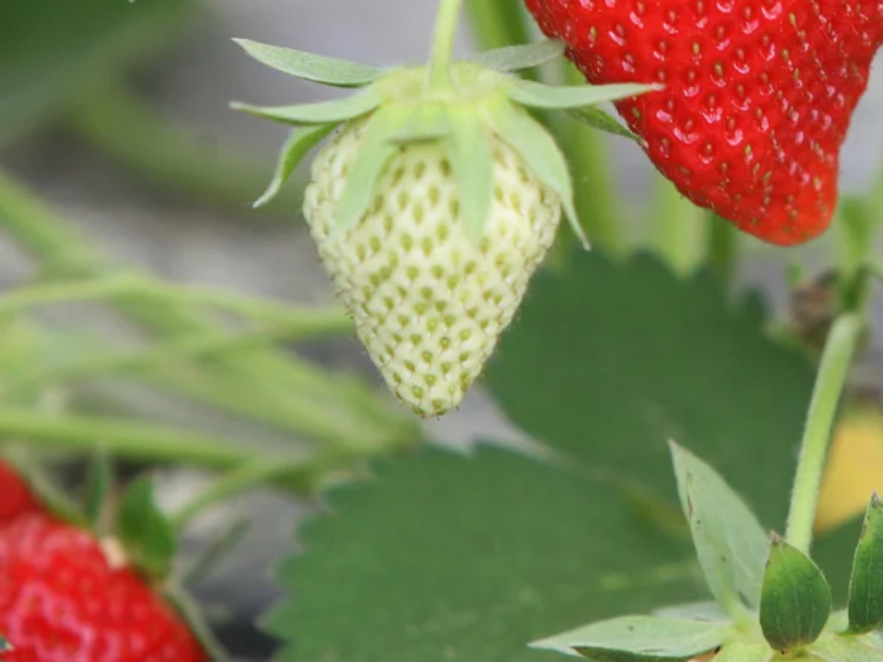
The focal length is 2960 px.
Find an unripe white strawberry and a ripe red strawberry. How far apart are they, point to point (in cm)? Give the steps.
Unripe white strawberry: pixel (430, 263), depth ≈ 24.4 cm
Ripe red strawberry: pixel (726, 6), depth ≈ 26.3 cm
Gap in the image plane ≈ 3.3 cm
Depth gap = 26.3 - 24.4 = 1.9 cm
Total distance = √(gap in the image plane² + depth gap²) = √(3.3² + 1.9²) = 3.8 cm
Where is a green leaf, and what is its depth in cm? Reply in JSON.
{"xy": [652, 380], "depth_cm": 33.2}
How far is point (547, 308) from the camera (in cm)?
33.5
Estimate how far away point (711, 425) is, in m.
0.33
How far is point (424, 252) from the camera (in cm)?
24.4
